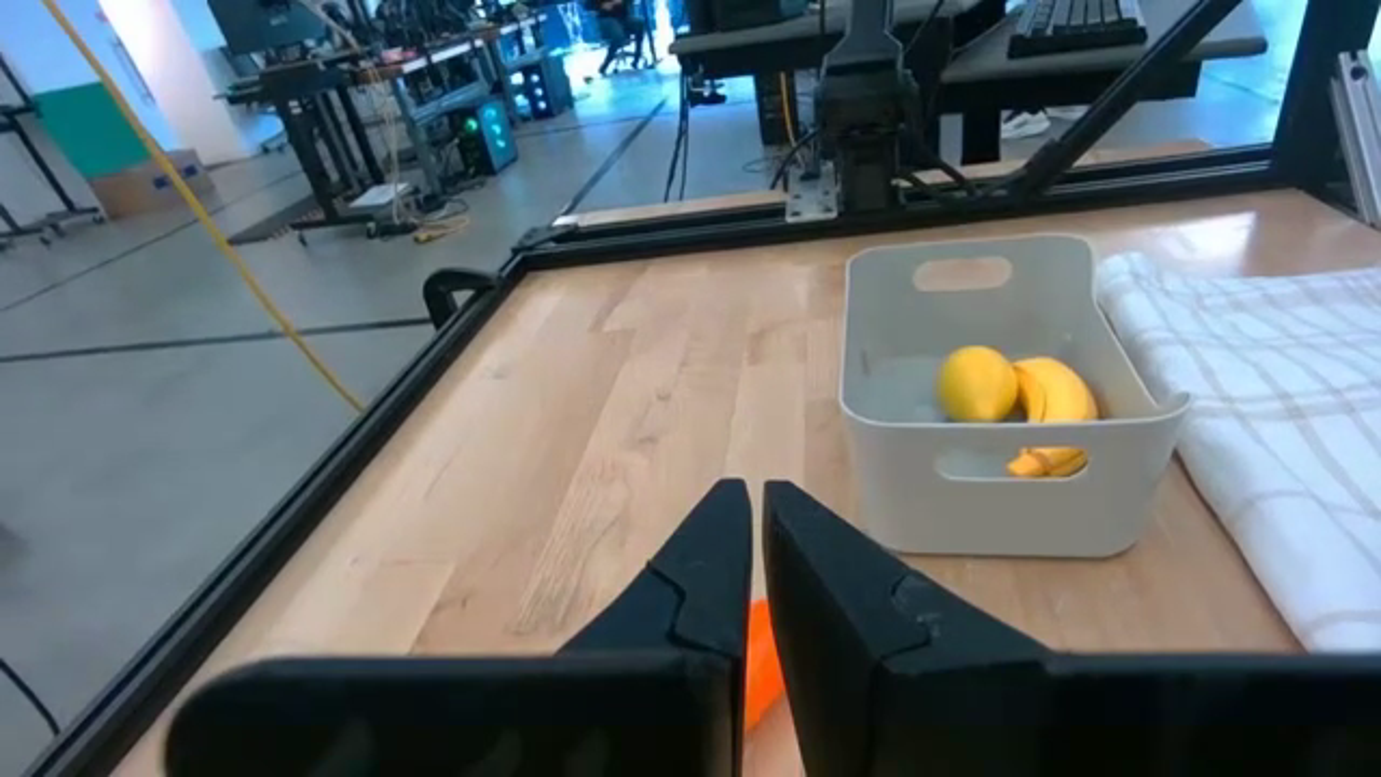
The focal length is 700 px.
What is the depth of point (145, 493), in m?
2.156
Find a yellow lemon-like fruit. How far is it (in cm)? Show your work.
Location: (976, 385)
Opposite edges: (937, 383), (1017, 383)
Apparent size = 1017 − 937 = 80 px
True size ≈ 4.1 cm
Depth = focal length × true size ÷ apparent size = 700 × 4.1 ÷ 80 = 35.9 cm
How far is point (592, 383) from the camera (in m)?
0.521
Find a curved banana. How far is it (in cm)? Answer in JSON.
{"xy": [1058, 400], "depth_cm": 35.8}
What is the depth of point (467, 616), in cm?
34.5
